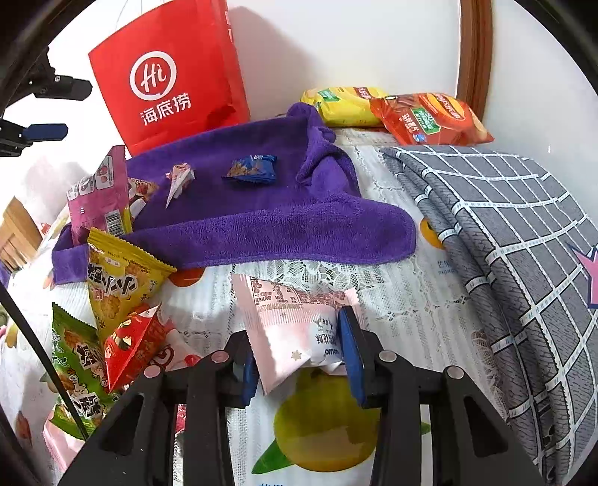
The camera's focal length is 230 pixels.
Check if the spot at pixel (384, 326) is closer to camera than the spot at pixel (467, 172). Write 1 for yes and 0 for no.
1

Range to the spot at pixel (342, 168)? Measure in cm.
17.7 cm

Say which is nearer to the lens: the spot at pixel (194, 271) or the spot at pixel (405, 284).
the spot at pixel (405, 284)

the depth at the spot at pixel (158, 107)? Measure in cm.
25.0 cm

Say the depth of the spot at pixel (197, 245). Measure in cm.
14.2 cm

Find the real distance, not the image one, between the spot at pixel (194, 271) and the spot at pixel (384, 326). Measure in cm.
13.3 cm

